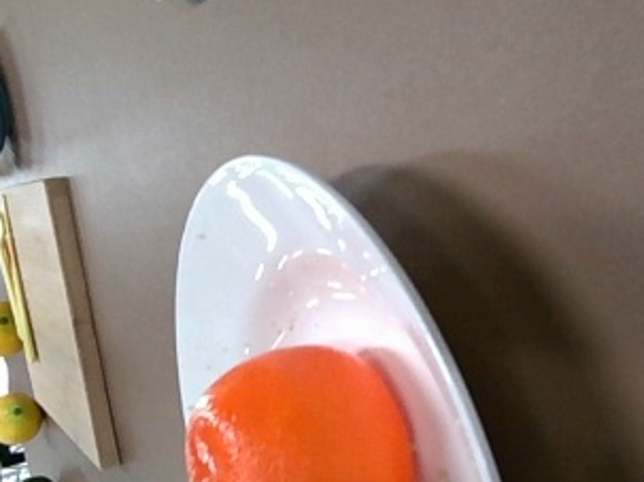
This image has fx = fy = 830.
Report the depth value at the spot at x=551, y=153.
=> I'd estimate 0.184m.
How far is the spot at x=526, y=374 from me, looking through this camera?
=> Estimated at 0.203m.
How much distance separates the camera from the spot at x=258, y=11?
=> The camera is 0.311m from the spot at x=258, y=11.
